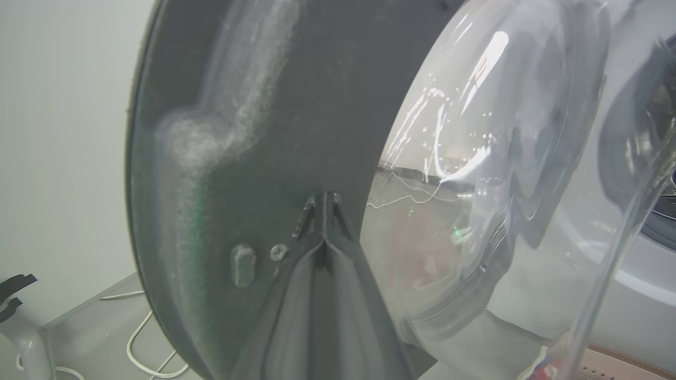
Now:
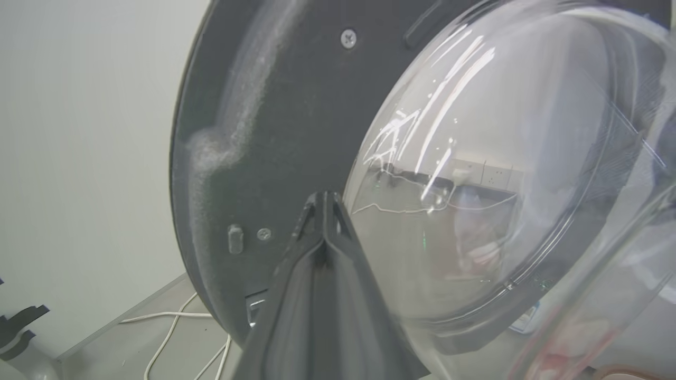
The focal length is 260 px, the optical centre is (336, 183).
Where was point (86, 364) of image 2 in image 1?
[69, 337]
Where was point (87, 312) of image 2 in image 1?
[71, 285]
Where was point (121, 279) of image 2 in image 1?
[105, 255]
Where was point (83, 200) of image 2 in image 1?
[70, 176]
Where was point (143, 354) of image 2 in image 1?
[125, 328]
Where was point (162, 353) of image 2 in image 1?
[143, 327]
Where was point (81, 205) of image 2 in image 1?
[67, 180]
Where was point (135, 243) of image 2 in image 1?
[120, 220]
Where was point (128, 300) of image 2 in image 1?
[111, 276]
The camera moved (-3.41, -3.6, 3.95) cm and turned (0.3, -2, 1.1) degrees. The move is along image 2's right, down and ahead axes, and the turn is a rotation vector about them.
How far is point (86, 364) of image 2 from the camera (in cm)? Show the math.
Same point in image 1: (69, 337)
Lens distortion: too large to triangulate
Depth by eye ≈ 56.8 cm
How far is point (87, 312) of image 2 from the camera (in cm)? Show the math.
Same point in image 1: (71, 285)
Lens distortion: too large to triangulate
Depth by eye ≈ 54.8 cm
